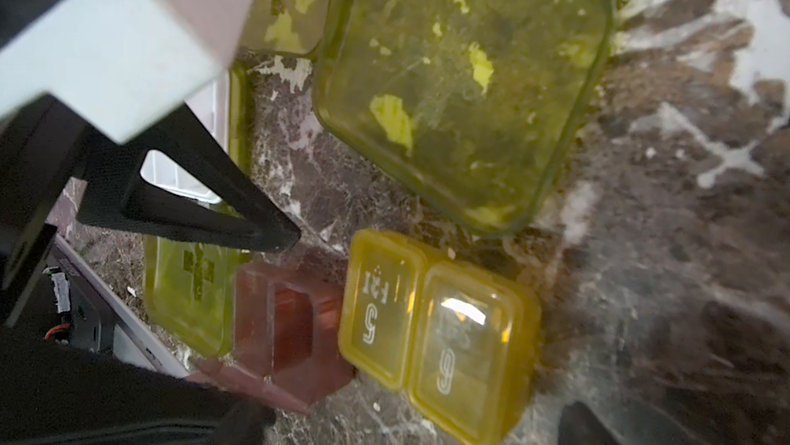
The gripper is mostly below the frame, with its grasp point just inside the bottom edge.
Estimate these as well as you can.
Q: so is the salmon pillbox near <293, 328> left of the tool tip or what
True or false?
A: true
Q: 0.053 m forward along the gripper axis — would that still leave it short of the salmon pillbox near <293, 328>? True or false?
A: true
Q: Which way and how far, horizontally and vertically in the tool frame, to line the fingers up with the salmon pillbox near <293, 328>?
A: 0.045 m to the left; 0.048 m down
